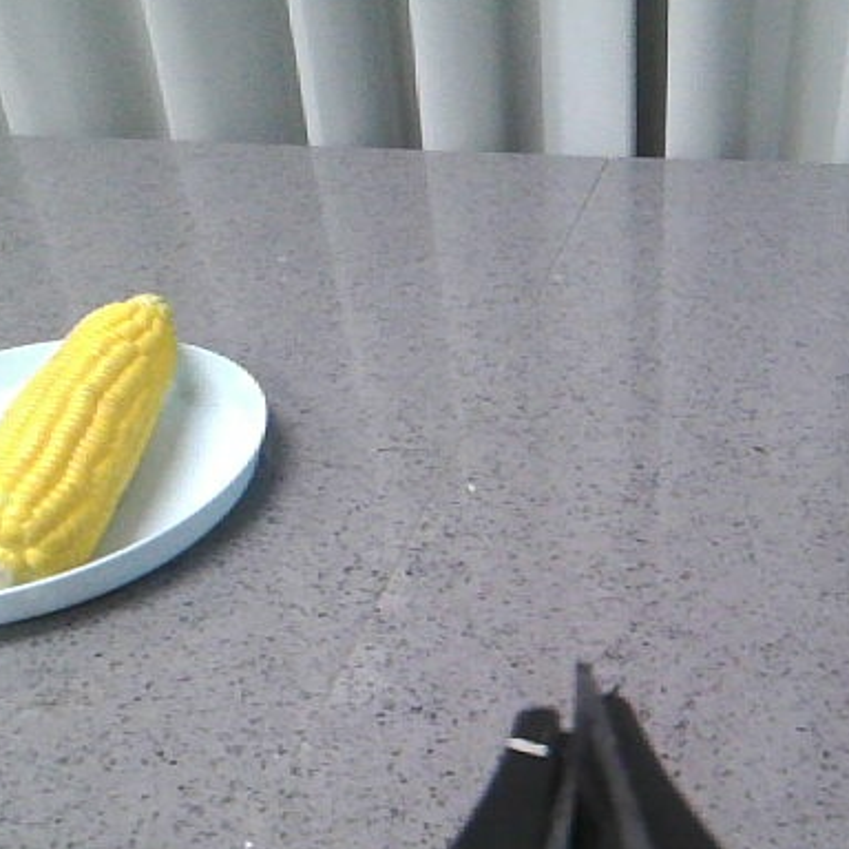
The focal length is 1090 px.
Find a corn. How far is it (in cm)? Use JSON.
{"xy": [27, 505], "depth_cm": 36.3}
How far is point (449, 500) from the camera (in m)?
0.420
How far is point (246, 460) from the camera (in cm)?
41.2
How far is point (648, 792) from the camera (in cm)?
9.2
